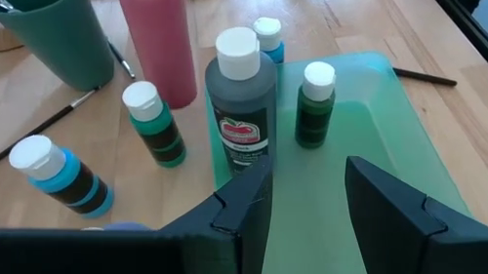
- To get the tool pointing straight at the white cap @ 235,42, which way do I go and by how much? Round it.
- left: 0.04 metres / up: 0.03 metres
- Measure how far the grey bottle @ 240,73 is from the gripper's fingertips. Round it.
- about 0.11 metres
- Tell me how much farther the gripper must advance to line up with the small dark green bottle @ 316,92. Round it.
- about 0.16 metres
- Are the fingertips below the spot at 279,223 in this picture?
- no
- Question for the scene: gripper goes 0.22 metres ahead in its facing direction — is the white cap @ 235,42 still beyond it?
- no
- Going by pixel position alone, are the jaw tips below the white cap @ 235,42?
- yes
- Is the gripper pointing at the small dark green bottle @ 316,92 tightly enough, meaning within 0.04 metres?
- yes
